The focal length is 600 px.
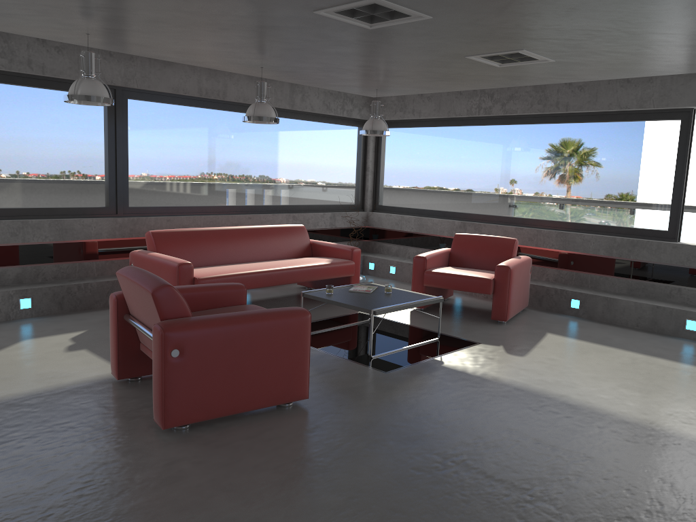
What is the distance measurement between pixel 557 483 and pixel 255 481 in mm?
1597

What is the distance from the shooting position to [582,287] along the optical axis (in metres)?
7.55

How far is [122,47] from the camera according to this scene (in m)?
5.53

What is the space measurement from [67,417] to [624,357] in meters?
4.72

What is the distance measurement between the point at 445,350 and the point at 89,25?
4054 mm

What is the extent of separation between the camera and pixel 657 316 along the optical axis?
6.60m

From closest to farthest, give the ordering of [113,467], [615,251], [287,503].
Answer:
1. [287,503]
2. [113,467]
3. [615,251]

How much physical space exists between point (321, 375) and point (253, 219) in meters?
4.06

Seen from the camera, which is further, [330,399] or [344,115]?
[344,115]

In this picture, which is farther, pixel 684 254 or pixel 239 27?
pixel 684 254

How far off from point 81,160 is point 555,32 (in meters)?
5.13

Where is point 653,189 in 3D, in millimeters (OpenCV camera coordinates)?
(3587, -834, 7076)

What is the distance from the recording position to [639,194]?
23.6ft

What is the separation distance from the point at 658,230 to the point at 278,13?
5.23m

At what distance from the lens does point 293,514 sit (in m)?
2.82

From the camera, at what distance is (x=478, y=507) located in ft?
9.68

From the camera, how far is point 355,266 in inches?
299

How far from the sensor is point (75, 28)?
4797 mm

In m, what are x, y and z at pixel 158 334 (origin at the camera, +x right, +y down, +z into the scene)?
(-1.10, 0.43, 3.51)

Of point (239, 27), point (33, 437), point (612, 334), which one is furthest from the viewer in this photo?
point (612, 334)

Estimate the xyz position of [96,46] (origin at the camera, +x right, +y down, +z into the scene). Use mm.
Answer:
(-2305, -1963, 5517)

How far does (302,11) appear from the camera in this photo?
4015mm

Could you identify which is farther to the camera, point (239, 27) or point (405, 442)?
point (239, 27)
